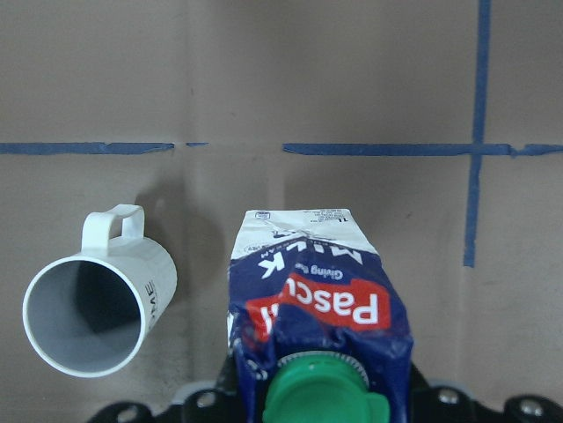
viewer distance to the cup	34 cm.
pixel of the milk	(317, 307)
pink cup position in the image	Pink cup not found.
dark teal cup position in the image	Dark teal cup not found.
